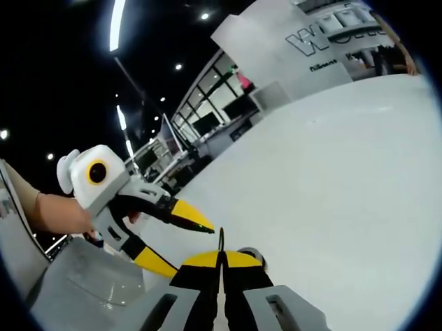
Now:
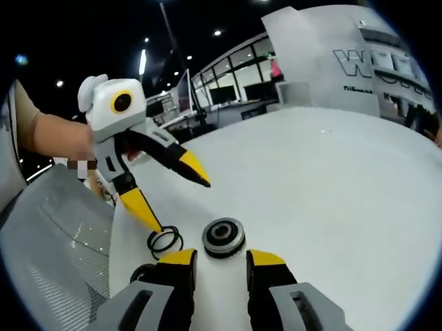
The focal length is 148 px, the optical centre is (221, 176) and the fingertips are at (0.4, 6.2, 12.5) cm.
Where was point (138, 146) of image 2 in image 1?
[134, 208]
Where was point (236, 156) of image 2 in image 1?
[235, 183]
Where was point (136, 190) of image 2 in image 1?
[146, 250]
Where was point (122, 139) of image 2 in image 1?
[116, 205]
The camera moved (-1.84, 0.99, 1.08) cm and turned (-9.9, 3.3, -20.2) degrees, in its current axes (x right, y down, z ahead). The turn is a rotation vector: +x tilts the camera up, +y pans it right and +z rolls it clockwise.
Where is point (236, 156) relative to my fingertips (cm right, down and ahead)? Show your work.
In image 1: (235, 183)
Lens distortion: small
Corrected for the turn = (235, 183) rotated by (9.9, -3.3, 20.2) degrees = (228, 161)
Disparity in x = 228 − 236 = -8 px, too small to triangulate
Estimated depth ≈ 33.5 cm
Right of the camera = (x − centre x) × depth / focal length = (236 − 221) × 33.5 / 148 = 3.4 cm
Down from the camera = (y − centre y) × depth / focal length = (156 − 176) × 33.5 / 148 = -4.5 cm
Offset = (right, down, depth) − fingertips = (3.4, -4.5, 33.5) − (0.4, 6.2, 12.5) = (3.0, -10.7, 21.0) cm
Between the fingers? no
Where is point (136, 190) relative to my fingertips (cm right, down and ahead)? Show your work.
In image 1: (146, 250)
Lens distortion: large, but it has little effect on this depth
Corrected for the turn = (146, 250) rotated by (9.9, -3.3, 20.2) degrees = (123, 192)
Disparity in x = 123 − 136 = -13 px
Pixels from centre = 123 − 221 = -98 px
Depth = (focal length × move right − pixels from centre × move ahead) / disparity = (148 × (-1.84) − (-98) × 1.08) / (-13) = (-272.32 − (-105.84)) / (-13) = -166.48 / (-13) = 12.8 cm
Right of the camera ≈ -8.4 cm
Down from the camera ≈ 1.4 cm
Offset = (right, down, depth) − fingertips = (-8.4, 1.4, 12.8) − (0.4, 6.2, 12.5) = (-8.8, -4.8, 0.3) cm
Between the fingers? no
